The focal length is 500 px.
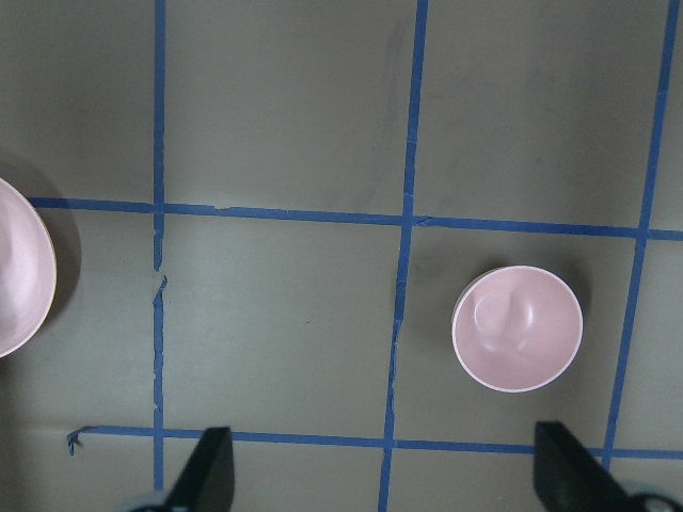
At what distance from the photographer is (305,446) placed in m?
0.519

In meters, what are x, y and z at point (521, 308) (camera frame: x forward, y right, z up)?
(0.491, 0.177, -0.051)

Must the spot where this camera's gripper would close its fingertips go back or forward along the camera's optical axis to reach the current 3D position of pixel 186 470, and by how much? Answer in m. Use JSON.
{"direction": "back", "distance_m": 0.041}

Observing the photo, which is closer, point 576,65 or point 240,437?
point 576,65

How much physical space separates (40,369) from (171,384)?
0.133 metres

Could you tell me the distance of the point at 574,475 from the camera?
0.120m

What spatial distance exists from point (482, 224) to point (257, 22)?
28.5cm

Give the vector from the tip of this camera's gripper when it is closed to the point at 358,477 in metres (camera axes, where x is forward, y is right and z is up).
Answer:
(0.365, 0.004, -0.176)

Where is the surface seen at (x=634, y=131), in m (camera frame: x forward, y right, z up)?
(0.473, 0.279, 0.121)

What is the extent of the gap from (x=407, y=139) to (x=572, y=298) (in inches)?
8.30

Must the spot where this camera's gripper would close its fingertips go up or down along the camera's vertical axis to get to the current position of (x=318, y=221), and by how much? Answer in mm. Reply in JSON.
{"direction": "up", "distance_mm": 93}

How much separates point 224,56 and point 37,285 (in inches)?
11.15

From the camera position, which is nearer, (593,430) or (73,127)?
(73,127)

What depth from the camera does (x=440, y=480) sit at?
0.527 meters

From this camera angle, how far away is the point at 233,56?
0.459m

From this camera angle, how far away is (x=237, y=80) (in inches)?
18.20

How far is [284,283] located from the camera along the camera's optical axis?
492 mm

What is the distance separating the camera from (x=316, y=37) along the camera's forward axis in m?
0.457

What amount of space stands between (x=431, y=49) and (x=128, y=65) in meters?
0.282

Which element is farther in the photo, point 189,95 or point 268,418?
point 268,418

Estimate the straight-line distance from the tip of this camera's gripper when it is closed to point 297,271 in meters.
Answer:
0.338

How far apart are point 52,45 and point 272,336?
13.49 inches

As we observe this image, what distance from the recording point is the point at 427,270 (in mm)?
493

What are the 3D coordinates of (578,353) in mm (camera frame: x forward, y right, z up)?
(508, 242, -99)

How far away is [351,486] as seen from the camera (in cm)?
52.7
